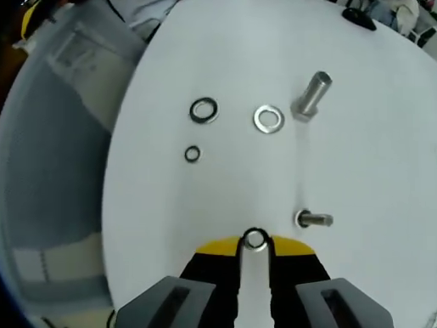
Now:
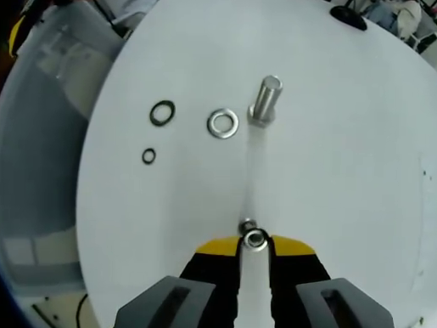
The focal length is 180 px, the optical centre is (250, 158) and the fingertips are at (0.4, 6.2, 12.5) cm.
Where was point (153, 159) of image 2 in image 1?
[198, 157]
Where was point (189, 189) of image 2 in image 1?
[240, 186]
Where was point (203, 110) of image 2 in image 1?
[246, 106]
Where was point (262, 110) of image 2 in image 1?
[307, 105]
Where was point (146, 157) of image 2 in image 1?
[189, 155]
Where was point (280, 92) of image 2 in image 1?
[329, 86]
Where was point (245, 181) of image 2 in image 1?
[295, 174]
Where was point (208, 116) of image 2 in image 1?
[252, 112]
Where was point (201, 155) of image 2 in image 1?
[250, 151]
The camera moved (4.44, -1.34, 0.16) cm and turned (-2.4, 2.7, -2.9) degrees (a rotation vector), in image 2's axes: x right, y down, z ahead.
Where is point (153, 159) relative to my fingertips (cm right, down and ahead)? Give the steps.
Match in image 1: (198, 157)
Lens distortion: too large to triangulate
Depth by eye: about 18.0 cm
Right of the camera: about -10.8 cm
Down from the camera: about 0.1 cm
Offset = (right, down, depth) - fingertips = (-10.8, 0.1, 18.0) - (0.4, 6.2, 12.5) = (-11.2, -6.1, 5.5) cm
Between the fingers? no
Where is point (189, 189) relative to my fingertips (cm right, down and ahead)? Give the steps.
Match in image 1: (240, 186)
Lens distortion: too large to triangulate
Depth by eye: about 17.8 cm
Right of the camera: about -6.4 cm
Down from the camera: about 3.3 cm
Offset = (right, down, depth) - fingertips = (-6.4, 3.3, 17.8) - (0.4, 6.2, 12.5) = (-6.8, -2.9, 5.3) cm
Between the fingers? no
